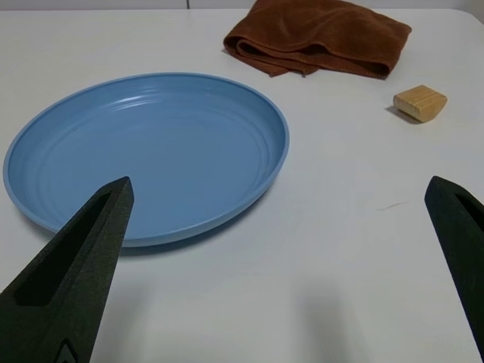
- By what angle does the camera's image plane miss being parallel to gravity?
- 40°
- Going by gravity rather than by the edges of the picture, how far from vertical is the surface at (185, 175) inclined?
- 88°
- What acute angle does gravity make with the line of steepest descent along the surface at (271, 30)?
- 62°
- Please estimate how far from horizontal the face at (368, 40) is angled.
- 52°
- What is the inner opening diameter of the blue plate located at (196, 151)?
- 19.1 cm
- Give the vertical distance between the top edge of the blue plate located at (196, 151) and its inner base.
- 2.3 cm
